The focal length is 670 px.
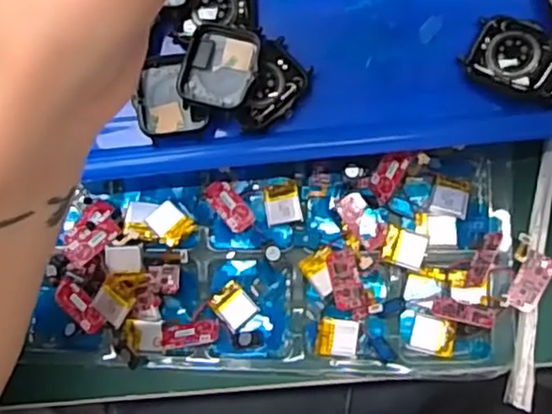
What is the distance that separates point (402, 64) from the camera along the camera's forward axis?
341 millimetres

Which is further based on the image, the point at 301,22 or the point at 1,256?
the point at 301,22

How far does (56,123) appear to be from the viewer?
7.01 inches

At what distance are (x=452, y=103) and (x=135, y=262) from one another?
7.03 inches

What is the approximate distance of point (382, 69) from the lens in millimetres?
341

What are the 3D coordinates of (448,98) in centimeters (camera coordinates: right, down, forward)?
(8.6, -5.5, 33.7)

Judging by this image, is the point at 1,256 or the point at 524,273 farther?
the point at 524,273

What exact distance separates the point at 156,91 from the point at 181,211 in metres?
0.063

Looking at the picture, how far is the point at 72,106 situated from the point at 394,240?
19.7 centimetres

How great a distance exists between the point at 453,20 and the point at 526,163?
0.082 m

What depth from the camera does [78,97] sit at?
17.6cm

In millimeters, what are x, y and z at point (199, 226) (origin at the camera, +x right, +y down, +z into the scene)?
(-39, 10, 347)

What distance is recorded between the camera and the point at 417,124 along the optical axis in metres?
0.337

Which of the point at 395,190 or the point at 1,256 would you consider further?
the point at 395,190

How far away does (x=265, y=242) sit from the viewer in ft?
1.125

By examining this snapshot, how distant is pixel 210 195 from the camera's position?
1.141ft

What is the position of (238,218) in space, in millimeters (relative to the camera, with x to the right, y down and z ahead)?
(-19, 6, 345)

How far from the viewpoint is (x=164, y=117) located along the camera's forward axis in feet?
1.118

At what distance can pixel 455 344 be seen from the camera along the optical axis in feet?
1.113

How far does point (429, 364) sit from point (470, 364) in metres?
0.020

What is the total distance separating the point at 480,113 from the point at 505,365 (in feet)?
0.410
